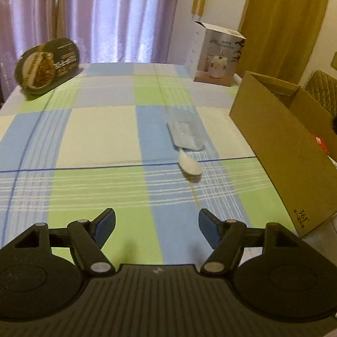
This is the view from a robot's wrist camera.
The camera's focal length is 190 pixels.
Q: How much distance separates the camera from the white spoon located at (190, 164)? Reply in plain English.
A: The depth is 12.8 inches.
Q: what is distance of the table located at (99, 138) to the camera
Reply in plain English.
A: The camera is 13.2 inches from the table located at (99, 138).
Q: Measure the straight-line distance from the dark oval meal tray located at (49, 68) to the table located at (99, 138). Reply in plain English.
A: The distance is about 10.7 inches.
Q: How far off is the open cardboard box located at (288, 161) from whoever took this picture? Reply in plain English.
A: The depth is 11.4 inches.
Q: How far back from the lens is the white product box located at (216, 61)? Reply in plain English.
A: Its depth is about 19.9 inches.
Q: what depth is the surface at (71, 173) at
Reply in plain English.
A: Looks like 10.8 inches.
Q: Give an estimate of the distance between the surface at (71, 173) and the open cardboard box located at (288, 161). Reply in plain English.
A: 14.2 inches
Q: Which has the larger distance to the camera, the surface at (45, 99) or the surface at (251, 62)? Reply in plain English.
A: The surface at (251, 62) sits farther back.
